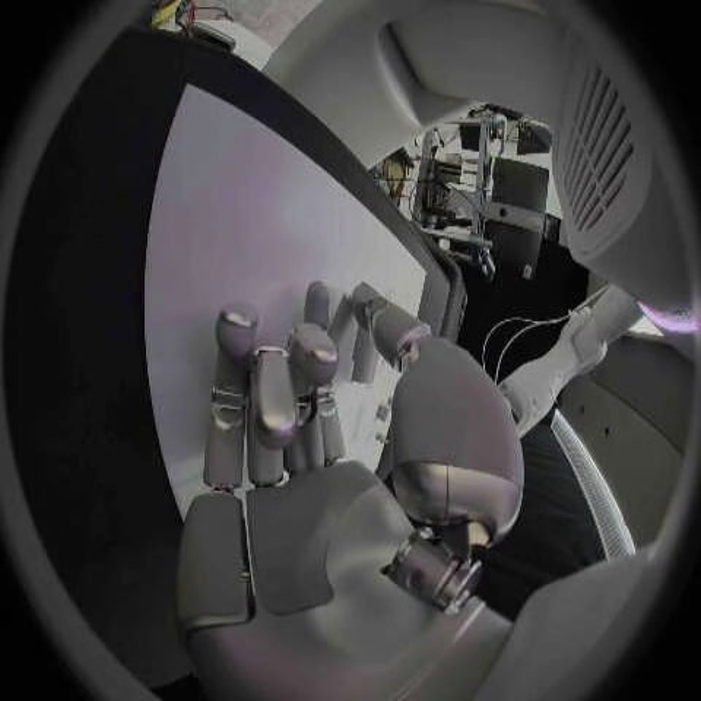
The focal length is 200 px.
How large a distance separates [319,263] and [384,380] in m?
0.204

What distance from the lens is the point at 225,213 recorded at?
7.9 centimetres

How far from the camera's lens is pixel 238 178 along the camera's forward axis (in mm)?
78

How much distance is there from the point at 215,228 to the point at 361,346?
0.431 ft

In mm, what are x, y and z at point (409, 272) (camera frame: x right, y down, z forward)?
(99, -93, 282)

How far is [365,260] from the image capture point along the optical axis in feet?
0.598

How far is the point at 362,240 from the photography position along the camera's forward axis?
0.171 meters

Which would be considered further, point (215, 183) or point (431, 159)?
point (431, 159)

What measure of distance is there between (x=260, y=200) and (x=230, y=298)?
47mm

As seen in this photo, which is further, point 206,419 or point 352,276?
point 352,276

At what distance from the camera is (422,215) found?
102.9cm

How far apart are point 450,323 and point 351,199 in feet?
3.250

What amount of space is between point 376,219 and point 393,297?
0.092 metres

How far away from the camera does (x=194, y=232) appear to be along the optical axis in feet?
0.229

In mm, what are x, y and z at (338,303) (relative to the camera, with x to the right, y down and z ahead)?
(-6, -31, 165)

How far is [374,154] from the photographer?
9.29 inches

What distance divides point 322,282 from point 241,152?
8.8cm

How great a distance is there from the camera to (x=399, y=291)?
0.869ft

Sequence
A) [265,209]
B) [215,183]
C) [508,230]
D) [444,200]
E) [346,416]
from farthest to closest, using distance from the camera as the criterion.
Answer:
[444,200] → [508,230] → [346,416] → [265,209] → [215,183]

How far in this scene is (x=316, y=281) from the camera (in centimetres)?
14.0

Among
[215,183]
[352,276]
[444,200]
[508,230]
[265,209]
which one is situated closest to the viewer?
[215,183]

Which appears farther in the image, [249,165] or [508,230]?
[508,230]

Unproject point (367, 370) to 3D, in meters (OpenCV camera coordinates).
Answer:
(0.020, 0.016, 0.177)
